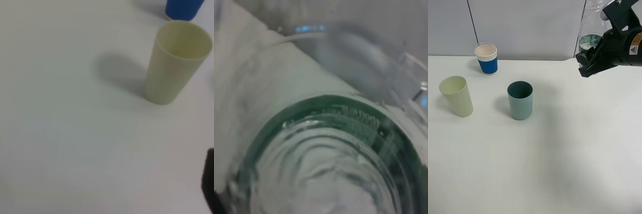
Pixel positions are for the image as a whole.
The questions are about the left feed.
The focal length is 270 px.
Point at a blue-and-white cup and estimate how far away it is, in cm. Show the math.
Pixel: (182, 9)
Edge pixels: (165, 10), (198, 10)
Size in the image = 198 - 165 = 33 px
True size: about 6.0 cm
Distance from the camera = focal length * true size / size in the image = 270 * 6.0 / 33 = 49.1 cm
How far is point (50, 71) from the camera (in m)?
0.448
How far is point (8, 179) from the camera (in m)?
0.330
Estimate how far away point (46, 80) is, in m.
0.437
